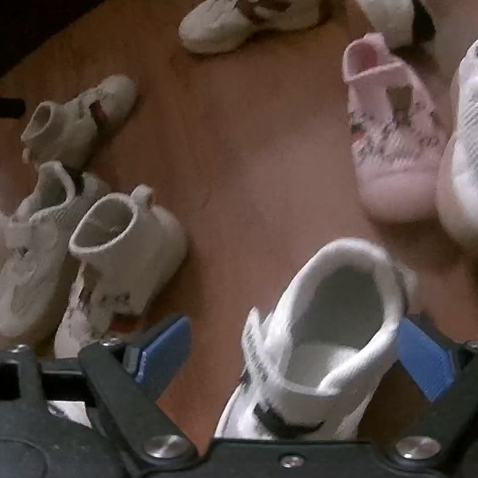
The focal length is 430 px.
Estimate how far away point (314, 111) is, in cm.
34.0
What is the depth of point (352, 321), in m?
0.195
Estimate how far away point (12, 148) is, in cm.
46.5
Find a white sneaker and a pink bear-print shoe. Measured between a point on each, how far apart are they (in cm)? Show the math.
White sneaker: pixel (324, 340), depth ≈ 19.4 cm
Pink bear-print shoe: pixel (397, 133), depth ≈ 25.1 cm
Offset in the image plane ≈ 12.1 cm
Depth offset = 25.1 − 19.4 = 5.7 cm
Total distance = √(offset in the image plane² + depth offset²) = √(12.1² + 5.7²) = 13.4 cm
